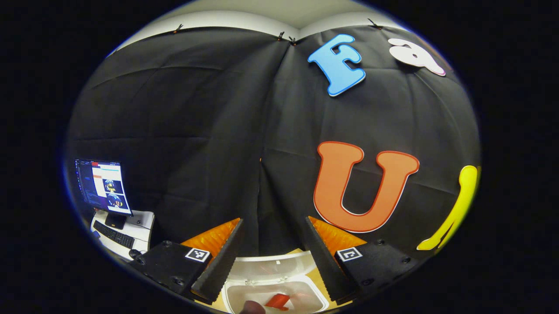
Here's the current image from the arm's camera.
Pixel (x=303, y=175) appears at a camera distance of 50.4 cm.
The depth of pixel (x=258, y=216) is 64.5 cm.
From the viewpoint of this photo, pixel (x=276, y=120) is 58.1 cm away.
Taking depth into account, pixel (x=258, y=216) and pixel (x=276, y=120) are 53.1 cm apart.
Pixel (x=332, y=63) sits 39.9 cm from the camera.
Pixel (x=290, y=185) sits 53.6 cm from the camera.
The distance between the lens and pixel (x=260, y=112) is 59.5 cm.
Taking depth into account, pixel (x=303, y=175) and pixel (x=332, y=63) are 53.2 cm apart.
